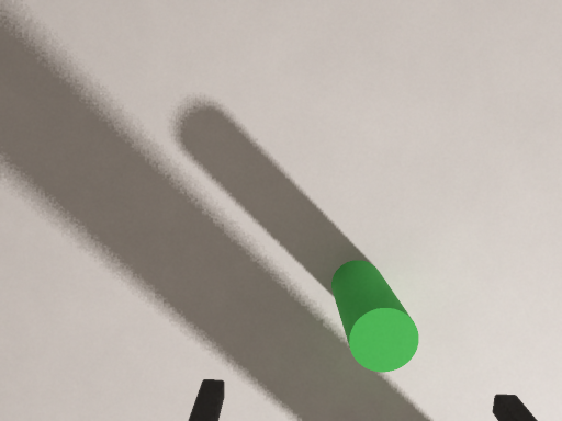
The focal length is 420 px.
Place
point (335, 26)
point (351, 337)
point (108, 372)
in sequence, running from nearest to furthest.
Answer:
point (351, 337), point (335, 26), point (108, 372)

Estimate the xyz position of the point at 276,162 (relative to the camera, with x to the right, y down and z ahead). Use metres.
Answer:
(-0.003, -0.032, 0.287)

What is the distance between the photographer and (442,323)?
1.013ft

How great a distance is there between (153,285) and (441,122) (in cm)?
22.9

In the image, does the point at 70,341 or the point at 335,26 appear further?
the point at 70,341

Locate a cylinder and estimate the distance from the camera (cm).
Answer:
(373, 318), 22.0 cm

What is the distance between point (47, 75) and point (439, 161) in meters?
0.266

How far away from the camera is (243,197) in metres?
0.292

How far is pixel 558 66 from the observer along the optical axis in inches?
10.82

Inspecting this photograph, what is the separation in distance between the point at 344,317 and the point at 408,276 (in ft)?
0.267

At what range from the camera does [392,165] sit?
0.287m

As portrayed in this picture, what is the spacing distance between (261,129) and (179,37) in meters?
0.078

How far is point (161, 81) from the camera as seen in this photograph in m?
0.277

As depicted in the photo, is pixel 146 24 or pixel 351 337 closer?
pixel 351 337

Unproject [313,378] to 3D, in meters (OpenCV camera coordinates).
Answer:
(0.024, 0.126, 0.317)

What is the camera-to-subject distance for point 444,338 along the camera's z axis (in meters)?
0.311

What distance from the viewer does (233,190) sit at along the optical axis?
291mm

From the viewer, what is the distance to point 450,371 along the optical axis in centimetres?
31.6
